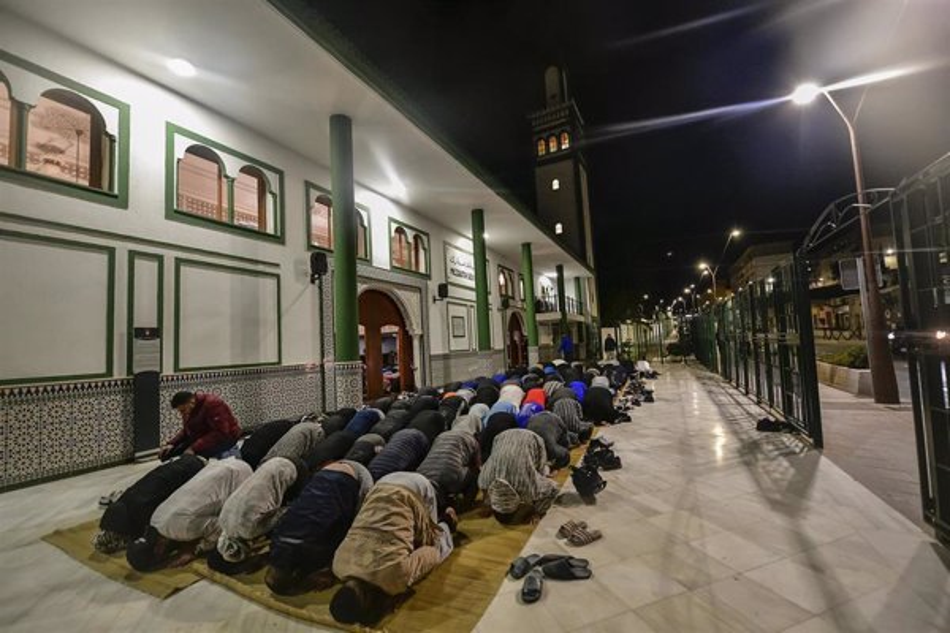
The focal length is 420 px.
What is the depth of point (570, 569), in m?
2.559
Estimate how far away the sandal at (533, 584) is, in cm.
240.0
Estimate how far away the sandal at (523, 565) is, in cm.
266.2
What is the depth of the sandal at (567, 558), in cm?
267.4
